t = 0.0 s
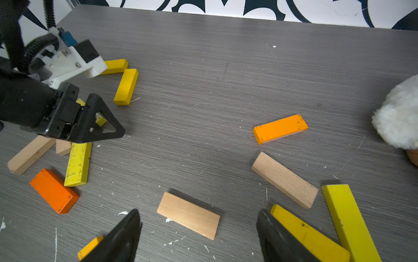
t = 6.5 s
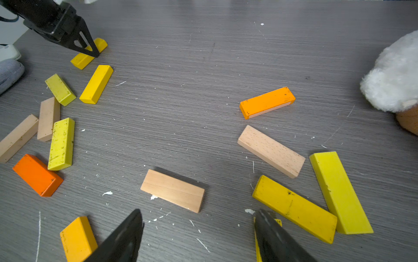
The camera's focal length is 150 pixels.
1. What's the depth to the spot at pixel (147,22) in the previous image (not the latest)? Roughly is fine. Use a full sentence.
The photo places the spot at pixel (147,22) in the previous image (not the latest) at a depth of 476 mm.
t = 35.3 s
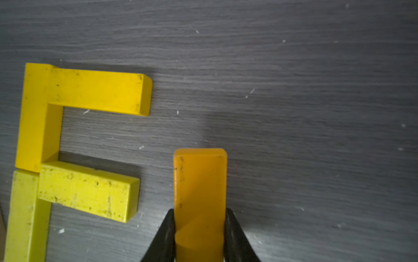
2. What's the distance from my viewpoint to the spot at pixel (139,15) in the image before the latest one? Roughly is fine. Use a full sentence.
From the look of it, the spot at pixel (139,15) in the image before the latest one is 445 mm from the camera.
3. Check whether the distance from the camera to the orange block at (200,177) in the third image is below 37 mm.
No
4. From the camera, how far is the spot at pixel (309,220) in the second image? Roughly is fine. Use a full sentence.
The spot at pixel (309,220) in the second image has a depth from the camera of 169 mm.
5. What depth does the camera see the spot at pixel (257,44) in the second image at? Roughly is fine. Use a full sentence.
The distance from the camera to the spot at pixel (257,44) in the second image comes out to 330 mm.
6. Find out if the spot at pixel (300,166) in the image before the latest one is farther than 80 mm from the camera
Yes
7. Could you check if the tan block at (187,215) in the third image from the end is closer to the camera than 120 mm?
No
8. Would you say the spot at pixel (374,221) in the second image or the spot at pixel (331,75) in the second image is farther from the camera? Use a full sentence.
As for the spot at pixel (374,221) in the second image and the spot at pixel (331,75) in the second image, the farther away is the spot at pixel (331,75) in the second image.
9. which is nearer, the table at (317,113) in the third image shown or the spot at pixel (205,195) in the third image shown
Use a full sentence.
Of the table at (317,113) in the third image shown and the spot at pixel (205,195) in the third image shown, the lower depth value goes to the spot at pixel (205,195) in the third image shown.
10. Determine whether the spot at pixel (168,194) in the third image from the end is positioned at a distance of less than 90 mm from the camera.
No
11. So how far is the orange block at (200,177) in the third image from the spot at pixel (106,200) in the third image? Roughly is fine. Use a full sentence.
The orange block at (200,177) in the third image and the spot at pixel (106,200) in the third image sit about 91 mm from each other.
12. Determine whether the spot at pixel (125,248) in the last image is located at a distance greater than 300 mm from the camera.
No
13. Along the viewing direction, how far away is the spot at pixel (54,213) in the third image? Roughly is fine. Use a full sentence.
The photo places the spot at pixel (54,213) in the third image at a depth of 143 mm.
